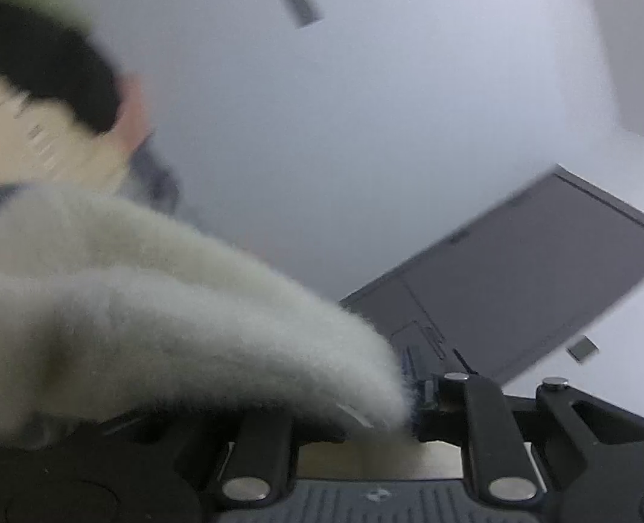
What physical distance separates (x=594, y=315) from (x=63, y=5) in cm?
176.7

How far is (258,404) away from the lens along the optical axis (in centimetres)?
9.0

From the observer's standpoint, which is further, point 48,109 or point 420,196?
point 420,196

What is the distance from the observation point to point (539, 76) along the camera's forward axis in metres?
1.894

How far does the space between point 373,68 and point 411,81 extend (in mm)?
180

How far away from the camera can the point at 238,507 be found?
0.060m

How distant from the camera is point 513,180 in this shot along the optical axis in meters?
2.140

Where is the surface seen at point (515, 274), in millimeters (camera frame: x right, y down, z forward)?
(828, 57, 1822)

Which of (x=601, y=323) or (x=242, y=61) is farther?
(x=242, y=61)

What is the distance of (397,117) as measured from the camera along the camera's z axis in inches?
73.96

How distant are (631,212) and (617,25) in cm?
96.1

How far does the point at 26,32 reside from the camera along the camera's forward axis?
0.412 m

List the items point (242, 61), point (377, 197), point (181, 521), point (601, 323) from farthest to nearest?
point (377, 197) > point (242, 61) > point (601, 323) > point (181, 521)

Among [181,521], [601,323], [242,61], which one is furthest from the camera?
[242,61]

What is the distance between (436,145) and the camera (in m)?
1.972

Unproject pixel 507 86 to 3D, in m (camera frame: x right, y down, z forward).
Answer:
(0.859, -0.831, 1.894)

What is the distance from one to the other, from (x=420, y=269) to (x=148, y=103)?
4.791 ft

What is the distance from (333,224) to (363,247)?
195mm

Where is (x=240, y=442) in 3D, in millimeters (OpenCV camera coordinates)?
(-15, 32, 76)

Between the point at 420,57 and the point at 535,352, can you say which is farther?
the point at 420,57

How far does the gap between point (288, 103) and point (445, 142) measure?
2.428 feet

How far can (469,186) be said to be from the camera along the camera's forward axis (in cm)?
210.4

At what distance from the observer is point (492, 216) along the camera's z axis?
2179mm
